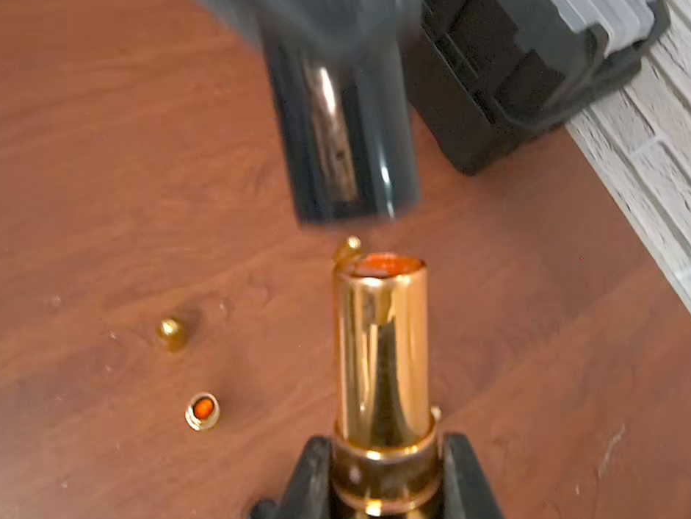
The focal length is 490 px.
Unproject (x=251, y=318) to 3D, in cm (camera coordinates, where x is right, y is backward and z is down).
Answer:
(-7.1, -40.7, 4.0)

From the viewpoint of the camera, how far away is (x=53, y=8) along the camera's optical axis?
0.453 meters

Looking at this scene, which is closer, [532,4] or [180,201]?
[532,4]

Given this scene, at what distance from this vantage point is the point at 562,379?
452mm

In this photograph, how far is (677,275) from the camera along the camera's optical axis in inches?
21.26

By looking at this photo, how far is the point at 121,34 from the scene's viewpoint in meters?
0.462

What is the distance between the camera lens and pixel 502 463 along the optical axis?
0.416 metres

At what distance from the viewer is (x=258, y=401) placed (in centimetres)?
39.0

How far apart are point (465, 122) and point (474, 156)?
0.117 ft

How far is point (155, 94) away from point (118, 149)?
60mm

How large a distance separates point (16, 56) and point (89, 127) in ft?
0.284

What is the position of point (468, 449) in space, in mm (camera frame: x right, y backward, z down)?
(22, -91, 31)

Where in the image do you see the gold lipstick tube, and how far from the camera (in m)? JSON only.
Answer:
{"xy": [382, 358], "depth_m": 0.077}

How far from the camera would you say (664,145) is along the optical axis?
0.496 metres

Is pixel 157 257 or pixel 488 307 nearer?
pixel 157 257

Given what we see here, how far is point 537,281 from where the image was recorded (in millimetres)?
479

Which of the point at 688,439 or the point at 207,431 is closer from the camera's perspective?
the point at 207,431

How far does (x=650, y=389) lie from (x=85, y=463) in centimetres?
47.2
